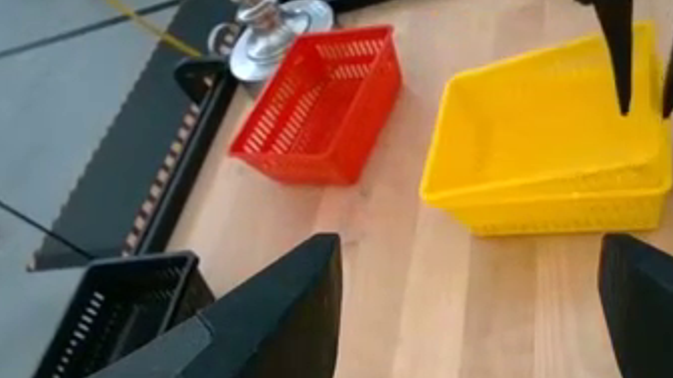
How far does the spot at (493, 23) sit from the spot at (553, 75)?
A: 86 mm
B: 179 mm
B
How far does the spot at (333, 211) sit from the spot at (185, 11)?
A: 2792 mm
B: 1976 mm
A
How far does the spot at (329, 323) sit from the spot at (281, 137)?
A: 309 mm
B: 519 mm
B
Distance of the spot at (185, 11) from the lens?
A: 3108 mm
B: 13055 mm
C: 6370 mm
A
Order the spot at (333, 211) and the spot at (553, 75) by distance to the camera: which is closest?
A: the spot at (333, 211)
B: the spot at (553, 75)
B
